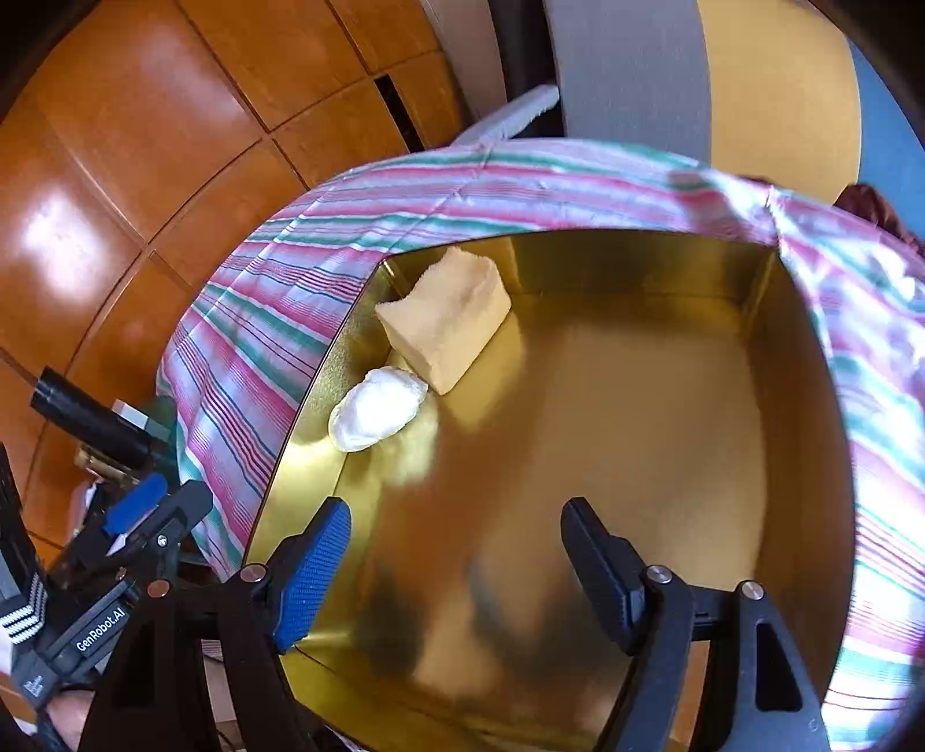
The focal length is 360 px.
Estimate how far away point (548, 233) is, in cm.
19.6
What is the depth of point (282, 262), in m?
0.452
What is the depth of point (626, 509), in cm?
15.5
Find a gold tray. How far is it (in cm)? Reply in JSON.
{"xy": [578, 255], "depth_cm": 20.3}
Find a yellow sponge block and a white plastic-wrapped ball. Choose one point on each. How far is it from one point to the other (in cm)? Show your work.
Yellow sponge block: pixel (446, 316), depth ~ 20.0 cm
White plastic-wrapped ball: pixel (376, 408), depth ~ 19.7 cm
Gap across the image ~ 6.6 cm
Depth gap = 20.0 - 19.7 = 0.3 cm
Total distance = sqrt(gap across the image**2 + depth gap**2) = sqrt(6.6**2 + 0.3**2) = 6.6 cm
